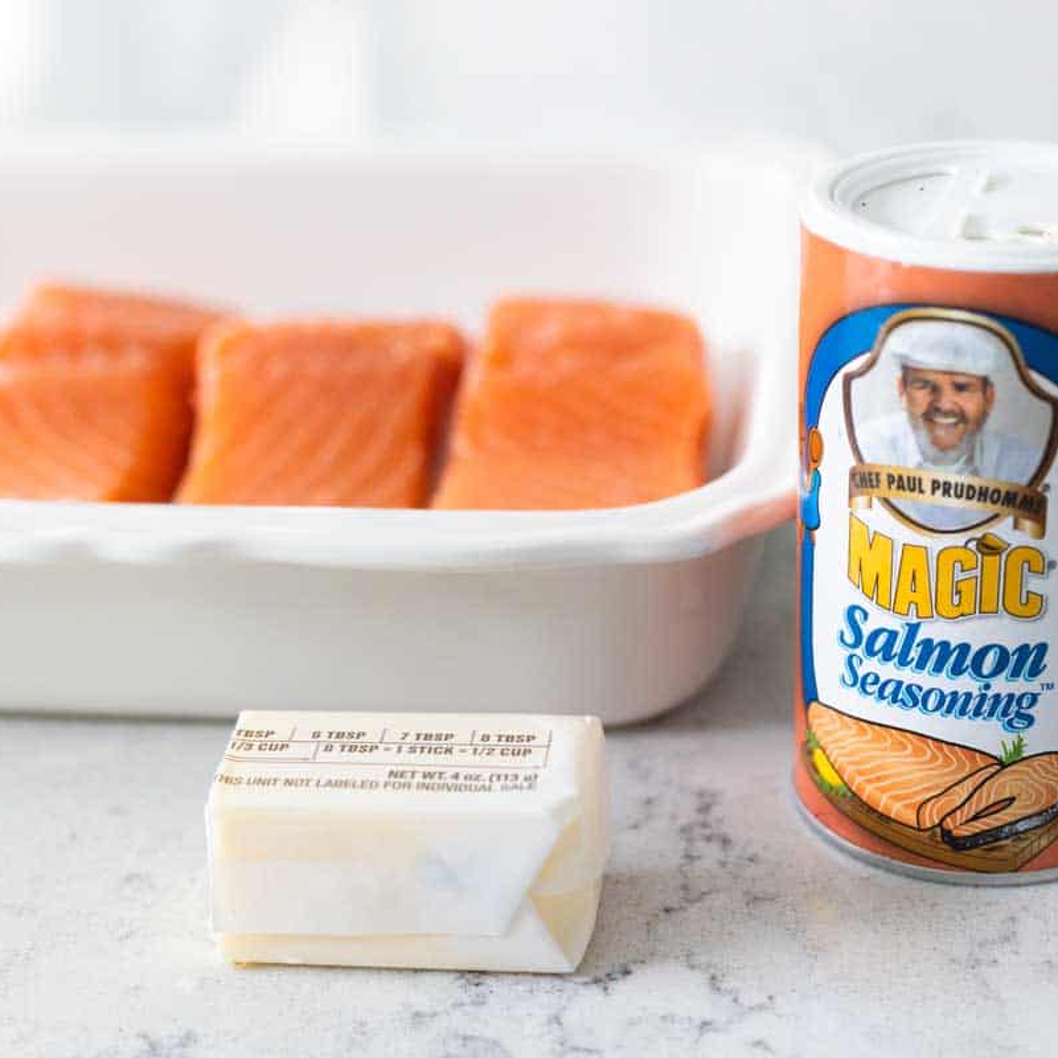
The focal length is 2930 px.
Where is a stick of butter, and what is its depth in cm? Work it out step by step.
Location: (409, 840)
Opposite edges: (209, 840), (606, 840)
Size in pixels = 606 − 209 = 397 px
Actual size ≈ 7.0 cm
Distance = focal length × actual size / size in pixels = 2930 × 7.0 / 397 = 51.7 cm
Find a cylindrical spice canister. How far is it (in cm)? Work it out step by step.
Location: (984, 505)
Opposite edges: (972, 880), (1004, 143)
Size in pixels = √((1004 − 972)² + (880 − 143)²) = 738 px
Actual size ≈ 13.1 cm
Distance = focal length × actual size / size in pixels = 2930 × 13.1 / 738 = 52.0 cm
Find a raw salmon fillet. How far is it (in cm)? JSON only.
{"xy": [77, 402], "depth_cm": 68.5}
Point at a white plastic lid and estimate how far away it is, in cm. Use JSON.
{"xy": [1003, 206], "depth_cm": 51.9}
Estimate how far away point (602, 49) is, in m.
0.796
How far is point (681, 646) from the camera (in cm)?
59.2
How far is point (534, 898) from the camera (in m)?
0.519
